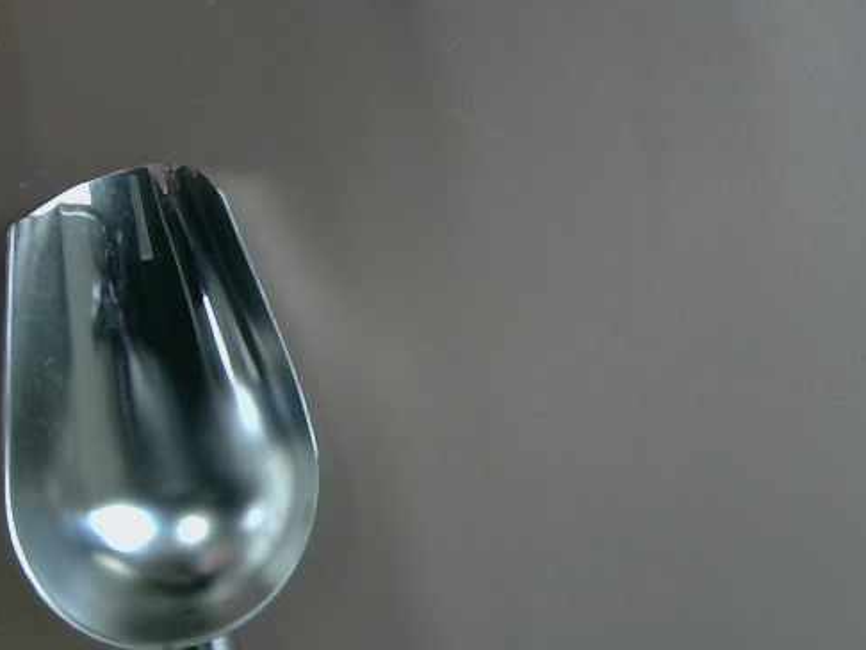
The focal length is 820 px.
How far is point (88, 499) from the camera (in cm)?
26.0
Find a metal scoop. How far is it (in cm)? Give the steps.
Location: (161, 455)
Edges: (6, 406), (303, 406)
Apparent size = 303 − 6 = 297 px
Actual size ≈ 9.2 cm
Distance = focal length × actual size / apparent size = 820 × 9.2 / 297 = 25.4 cm
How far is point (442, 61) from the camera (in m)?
0.279
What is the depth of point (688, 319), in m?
0.291
